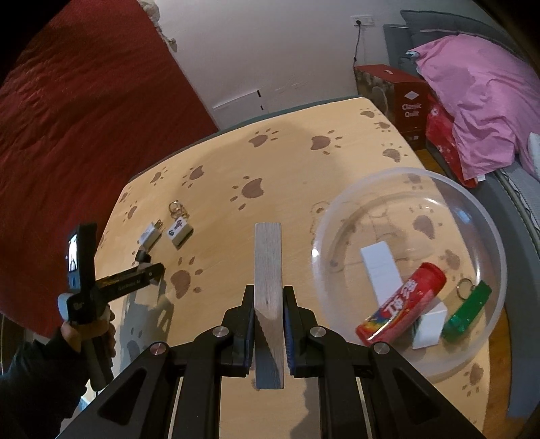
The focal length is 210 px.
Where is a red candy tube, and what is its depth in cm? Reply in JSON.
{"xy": [400, 311], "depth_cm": 13.3}
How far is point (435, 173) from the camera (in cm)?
19.0
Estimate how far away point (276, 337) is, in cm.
9.5
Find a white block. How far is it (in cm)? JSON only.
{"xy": [426, 330], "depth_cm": 13.5}
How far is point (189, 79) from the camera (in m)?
1.17
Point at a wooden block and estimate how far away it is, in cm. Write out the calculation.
Pixel: (269, 288)
Edges: (254, 306), (282, 305)
Apparent span = √((282 − 254)² + (306 − 305)²) = 28 px
Actual span ≈ 1.4 cm
Distance = focal length × actual span ÷ apparent span = 210 × 1.4 ÷ 28 = 10.5 cm
